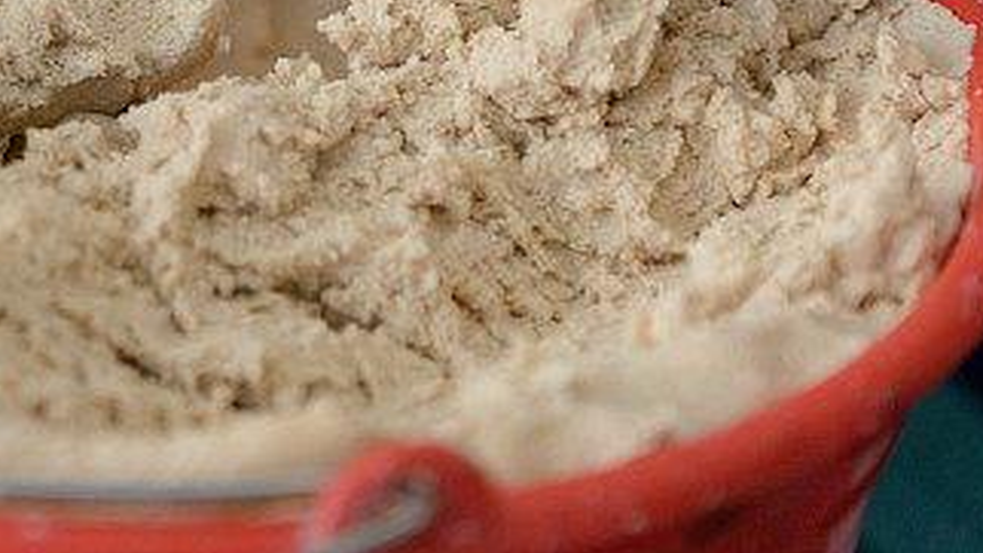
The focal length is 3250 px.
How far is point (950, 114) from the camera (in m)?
0.53
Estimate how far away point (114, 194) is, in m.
0.51
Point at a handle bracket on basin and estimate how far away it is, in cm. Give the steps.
Position in the image: (401, 511)
Edges: (303, 527), (499, 493)
Span in pixels = √((499 - 303)² + (527 - 493)²) = 199 px
Physical span ≈ 2.6 cm
Distance from the camera = focal length × physical span / span in pixels = 3250 × 2.6 / 199 = 42.5 cm
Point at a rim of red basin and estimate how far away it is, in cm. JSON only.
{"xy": [541, 505], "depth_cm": 43.9}
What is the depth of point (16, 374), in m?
0.47
